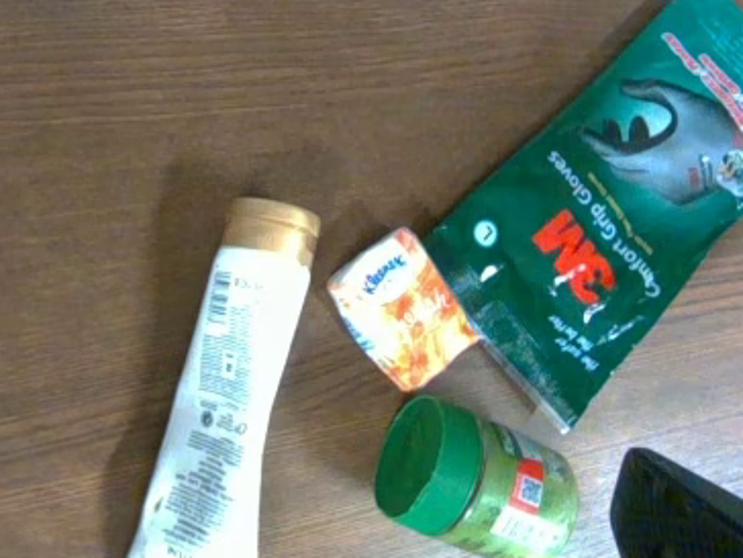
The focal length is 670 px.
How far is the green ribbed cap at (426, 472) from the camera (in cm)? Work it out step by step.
Real span ≈ 6.1 cm
Opposite edges: (409, 526), (449, 406)
Span in the image = √((449 - 409)² + (526 - 406)²) = 126 px
Depth = focal length · real span / span in the image = 670 · 6.1 / 126 = 32.4 cm
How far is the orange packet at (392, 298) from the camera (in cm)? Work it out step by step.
Real span ≈ 7.4 cm
Opposite edges: (363, 253), (438, 370)
Span in the image = √((438 - 363)² + (370 - 253)²) = 139 px
Depth = focal length · real span / span in the image = 670 · 7.4 / 139 = 35.7 cm
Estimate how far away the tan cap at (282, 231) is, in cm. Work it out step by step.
Real span ≈ 4.6 cm
Opposite edges: (226, 216), (315, 240)
Span in the image = √((315 - 226)² + (240 - 216)²) = 92 px
Depth = focal length · real span / span in the image = 670 · 4.6 / 92 = 33.5 cm
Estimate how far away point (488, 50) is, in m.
0.413
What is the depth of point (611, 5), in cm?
43.9
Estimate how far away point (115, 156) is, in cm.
35.2
